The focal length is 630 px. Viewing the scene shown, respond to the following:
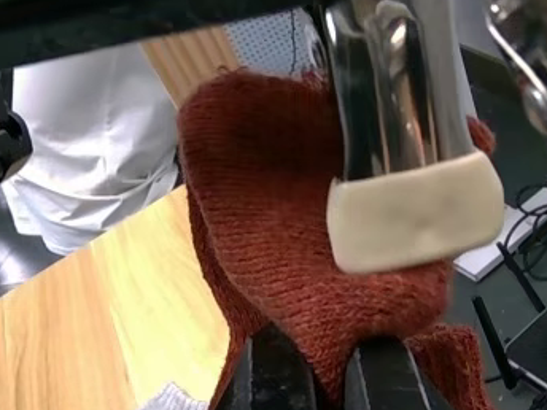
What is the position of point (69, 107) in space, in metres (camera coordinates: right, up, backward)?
(-0.279, 0.132, -0.854)

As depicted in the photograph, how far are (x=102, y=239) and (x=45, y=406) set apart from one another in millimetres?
157

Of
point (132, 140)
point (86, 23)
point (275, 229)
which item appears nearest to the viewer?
point (86, 23)

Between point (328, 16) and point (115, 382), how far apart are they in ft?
1.06

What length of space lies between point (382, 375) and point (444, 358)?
0.076 ft

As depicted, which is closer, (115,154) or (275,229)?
(275,229)

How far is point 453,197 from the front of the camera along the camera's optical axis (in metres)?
0.08

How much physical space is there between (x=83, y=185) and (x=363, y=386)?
2.871 feet

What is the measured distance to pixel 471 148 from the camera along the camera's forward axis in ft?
0.27

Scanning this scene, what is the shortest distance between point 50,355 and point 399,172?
378mm

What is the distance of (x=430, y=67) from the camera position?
3.11 inches

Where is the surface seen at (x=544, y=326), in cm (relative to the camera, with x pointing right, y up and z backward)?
(42.6, -19.2, -96.1)

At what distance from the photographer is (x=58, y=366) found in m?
0.39

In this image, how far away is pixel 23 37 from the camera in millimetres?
71

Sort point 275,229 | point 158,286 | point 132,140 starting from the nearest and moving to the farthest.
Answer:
point 275,229 < point 158,286 < point 132,140

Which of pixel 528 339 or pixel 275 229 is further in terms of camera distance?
pixel 528 339

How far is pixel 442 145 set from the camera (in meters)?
0.08

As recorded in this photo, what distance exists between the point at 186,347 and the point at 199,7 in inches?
12.07

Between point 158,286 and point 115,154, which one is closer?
point 158,286

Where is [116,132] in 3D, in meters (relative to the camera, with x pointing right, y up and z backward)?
(-0.222, 0.101, -0.887)

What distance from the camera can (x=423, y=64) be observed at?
0.08 m

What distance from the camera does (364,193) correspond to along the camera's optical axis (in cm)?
8.0

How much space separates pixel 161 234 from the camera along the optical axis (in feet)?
1.51
